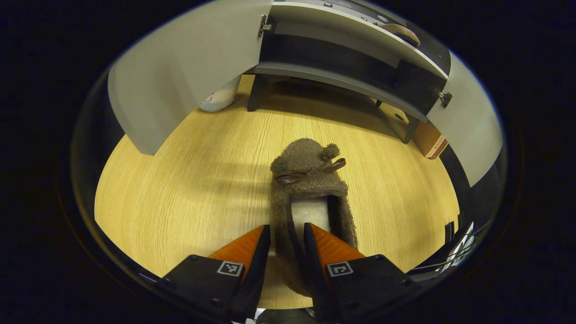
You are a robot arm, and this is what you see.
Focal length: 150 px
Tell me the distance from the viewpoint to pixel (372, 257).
6.4 cm
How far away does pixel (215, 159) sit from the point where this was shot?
22.1 cm
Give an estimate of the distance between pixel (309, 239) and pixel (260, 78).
31.1 cm
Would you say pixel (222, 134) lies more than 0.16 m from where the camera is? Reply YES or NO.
YES
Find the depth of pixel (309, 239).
11.1 cm
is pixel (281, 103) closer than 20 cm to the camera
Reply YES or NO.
NO
